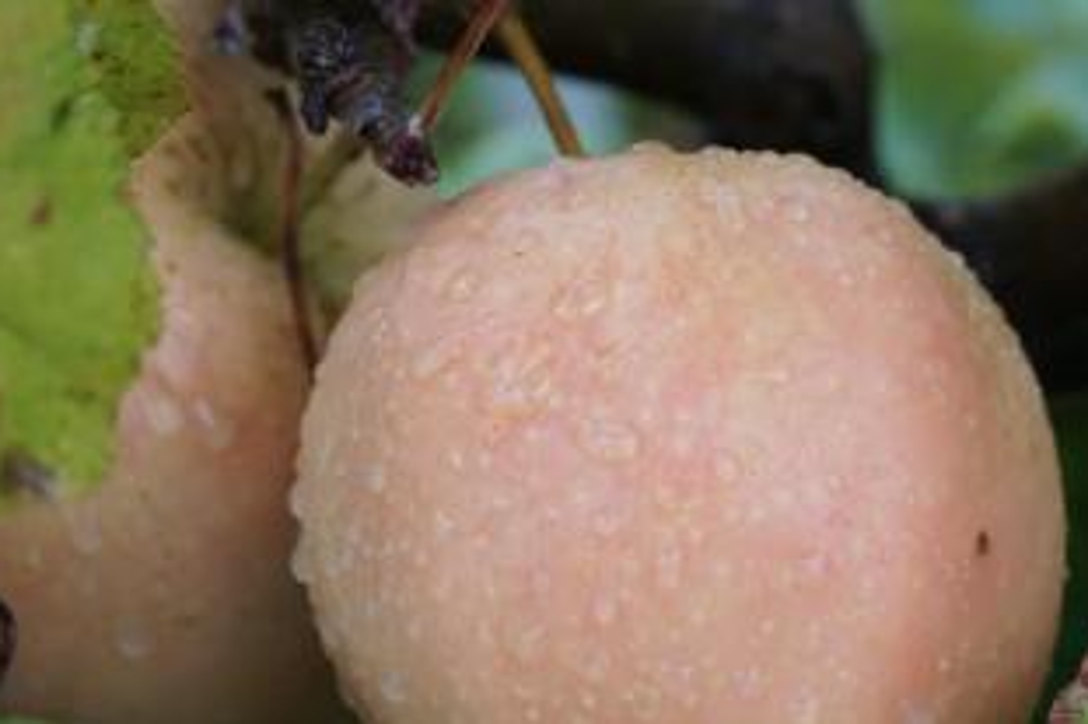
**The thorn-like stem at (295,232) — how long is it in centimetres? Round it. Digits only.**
3

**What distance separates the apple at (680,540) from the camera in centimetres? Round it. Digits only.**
36

